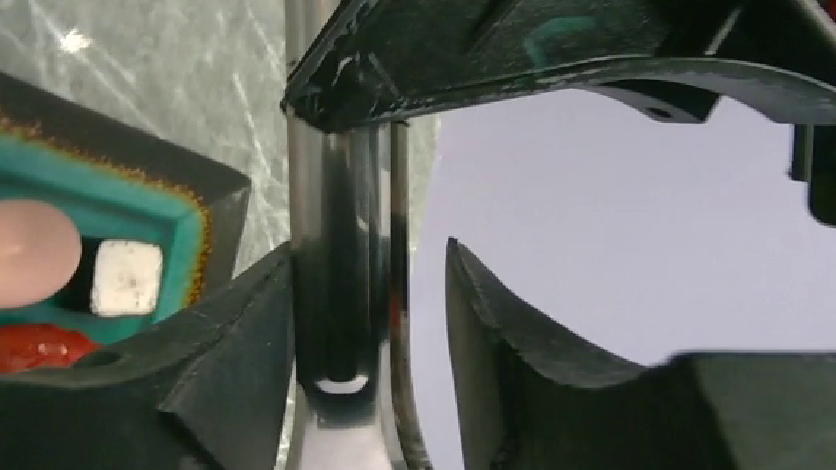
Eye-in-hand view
- How far ahead of the fingertips is the pink egg, measured along the gripper's pointing direction?
- 46 millimetres
